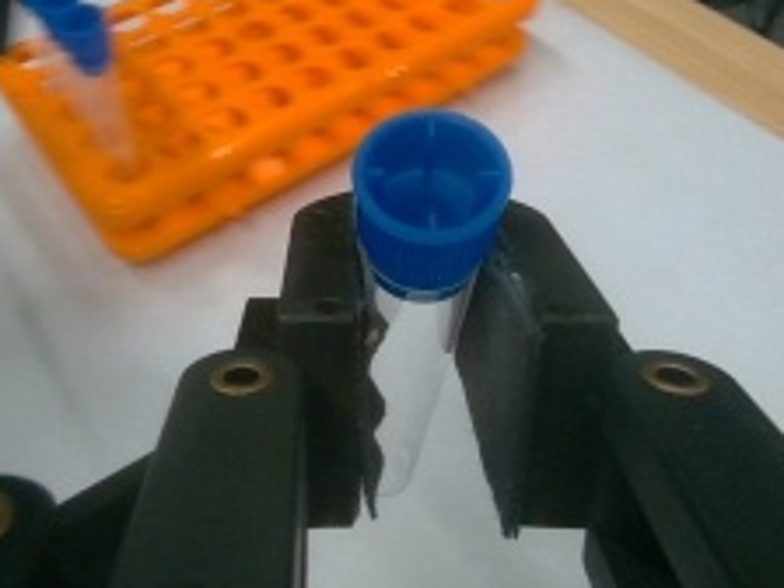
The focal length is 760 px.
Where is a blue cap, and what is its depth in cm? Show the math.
Position in the image: (428, 173)
Edge pixels: (432, 110), (432, 295)
Apparent size = 295 − 110 = 185 px
Real size ≈ 2.0 cm
Distance from the camera = focal length × real size ÷ apparent size = 760 × 2.0 ÷ 185 = 8.2 cm
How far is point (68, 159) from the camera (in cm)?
30.1
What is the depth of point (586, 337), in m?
0.074
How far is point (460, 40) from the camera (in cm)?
35.2
